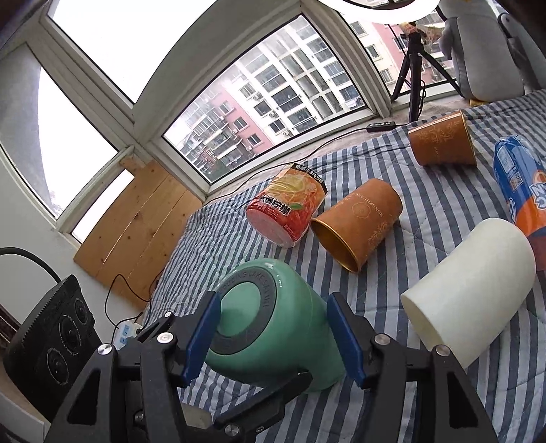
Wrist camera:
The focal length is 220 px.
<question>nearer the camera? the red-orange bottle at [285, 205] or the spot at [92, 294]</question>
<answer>red-orange bottle at [285, 205]</answer>
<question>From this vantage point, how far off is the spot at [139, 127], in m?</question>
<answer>0.616</answer>
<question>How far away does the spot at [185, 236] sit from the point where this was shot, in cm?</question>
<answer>64.4</answer>
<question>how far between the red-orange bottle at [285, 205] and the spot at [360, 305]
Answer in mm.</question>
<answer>145</answer>
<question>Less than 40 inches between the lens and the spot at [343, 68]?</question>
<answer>yes</answer>
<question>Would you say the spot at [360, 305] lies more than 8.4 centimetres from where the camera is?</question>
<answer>yes</answer>
